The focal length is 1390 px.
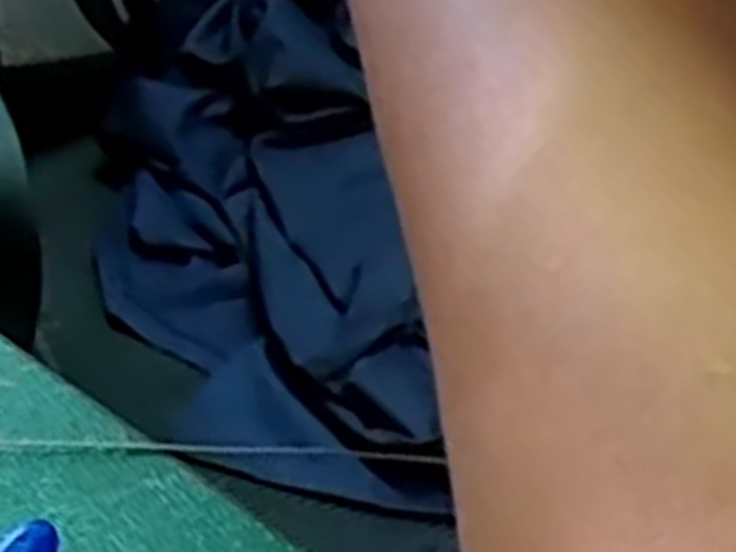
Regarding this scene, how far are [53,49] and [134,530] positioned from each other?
0.828 m

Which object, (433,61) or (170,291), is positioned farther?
(170,291)

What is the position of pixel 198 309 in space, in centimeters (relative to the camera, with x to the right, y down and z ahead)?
(-9.5, 1.9, 77.9)

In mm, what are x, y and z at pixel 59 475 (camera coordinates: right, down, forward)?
(-57, 37, 253)

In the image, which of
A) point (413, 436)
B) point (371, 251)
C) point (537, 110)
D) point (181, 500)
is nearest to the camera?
point (537, 110)

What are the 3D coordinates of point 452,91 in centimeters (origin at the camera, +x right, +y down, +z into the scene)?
(1.0, -2.3, 17.3)

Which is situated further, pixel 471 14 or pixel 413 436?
pixel 413 436

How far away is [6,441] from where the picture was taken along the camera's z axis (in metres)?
0.260

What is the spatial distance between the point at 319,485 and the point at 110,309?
0.190m

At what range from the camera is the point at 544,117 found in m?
0.150

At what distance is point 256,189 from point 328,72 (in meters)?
0.084

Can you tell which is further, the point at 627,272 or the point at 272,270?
the point at 272,270

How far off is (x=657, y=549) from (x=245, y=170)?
0.737m

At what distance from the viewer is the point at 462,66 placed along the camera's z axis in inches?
6.78

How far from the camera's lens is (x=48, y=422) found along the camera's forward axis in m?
0.263

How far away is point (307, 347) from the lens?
2.308ft

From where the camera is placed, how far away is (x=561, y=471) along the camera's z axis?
12.8 cm

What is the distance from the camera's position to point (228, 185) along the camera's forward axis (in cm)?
83.8

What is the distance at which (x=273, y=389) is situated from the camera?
712 mm

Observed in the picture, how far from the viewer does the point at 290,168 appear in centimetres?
83.6

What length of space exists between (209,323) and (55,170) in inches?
8.41

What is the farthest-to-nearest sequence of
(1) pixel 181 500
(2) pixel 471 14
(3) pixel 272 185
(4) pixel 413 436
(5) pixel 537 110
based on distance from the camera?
1. (3) pixel 272 185
2. (4) pixel 413 436
3. (1) pixel 181 500
4. (2) pixel 471 14
5. (5) pixel 537 110

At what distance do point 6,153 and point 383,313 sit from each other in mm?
203
